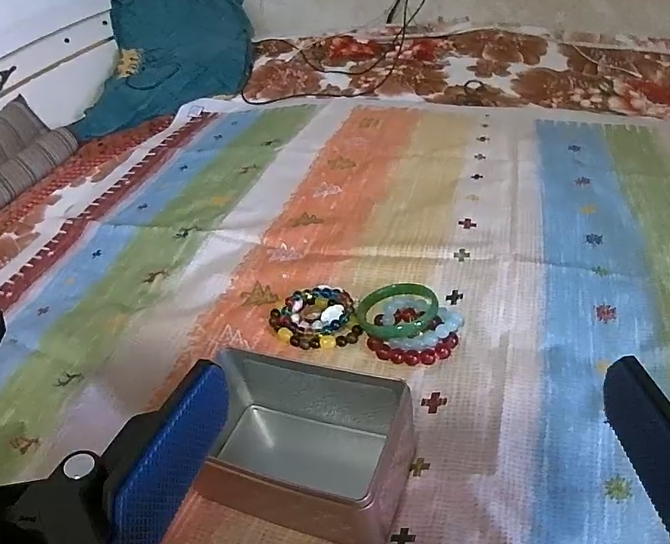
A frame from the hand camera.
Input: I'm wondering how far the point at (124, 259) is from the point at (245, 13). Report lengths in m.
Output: The vector from the point at (245, 13) to the point at (124, 259) has a length of 0.91 m.
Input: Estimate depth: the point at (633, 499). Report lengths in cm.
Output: The point at (633, 499) appears at a camera distance of 24 cm.
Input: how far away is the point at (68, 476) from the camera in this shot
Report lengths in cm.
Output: The distance from the camera to the point at (68, 476) is 7 cm.
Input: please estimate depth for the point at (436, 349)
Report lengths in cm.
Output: The estimated depth of the point at (436, 349) from the camera is 38 cm.
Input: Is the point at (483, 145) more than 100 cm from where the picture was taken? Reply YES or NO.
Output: NO.
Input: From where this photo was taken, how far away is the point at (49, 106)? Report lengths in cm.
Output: The z-distance from the camera to the point at (49, 106) is 99 cm.
